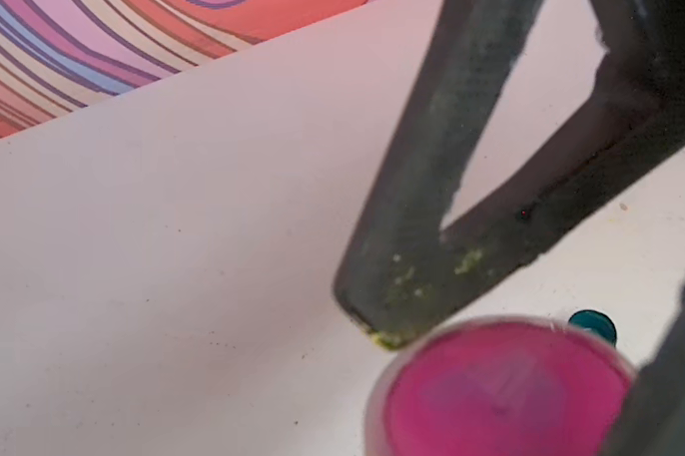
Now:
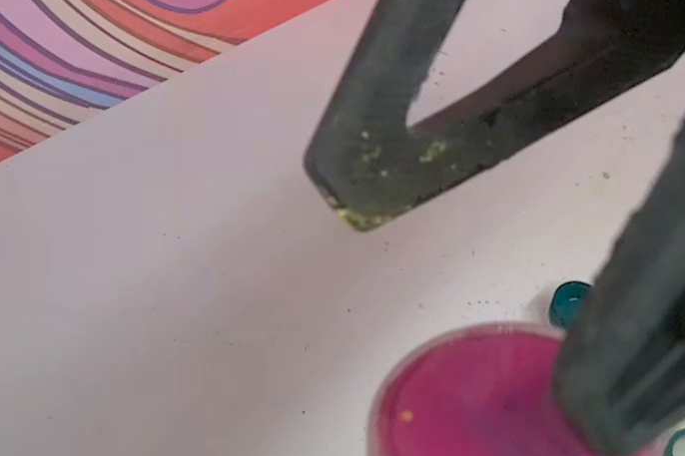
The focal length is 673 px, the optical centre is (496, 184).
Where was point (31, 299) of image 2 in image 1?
[20, 280]
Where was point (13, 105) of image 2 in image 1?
[22, 81]
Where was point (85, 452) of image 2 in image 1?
[61, 446]
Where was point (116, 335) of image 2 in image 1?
[106, 325]
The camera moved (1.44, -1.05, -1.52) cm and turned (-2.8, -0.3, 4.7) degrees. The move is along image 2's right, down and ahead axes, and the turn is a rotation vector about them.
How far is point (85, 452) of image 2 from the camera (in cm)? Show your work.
In image 1: (61, 446)
Lens distortion: small, but non-square pixels can throw off triangulation
Depth ~ 36.9 cm
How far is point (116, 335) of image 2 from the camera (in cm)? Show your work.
In image 1: (106, 325)
Lens distortion: small, but non-square pixels can throw off triangulation
Depth ~ 42.4 cm
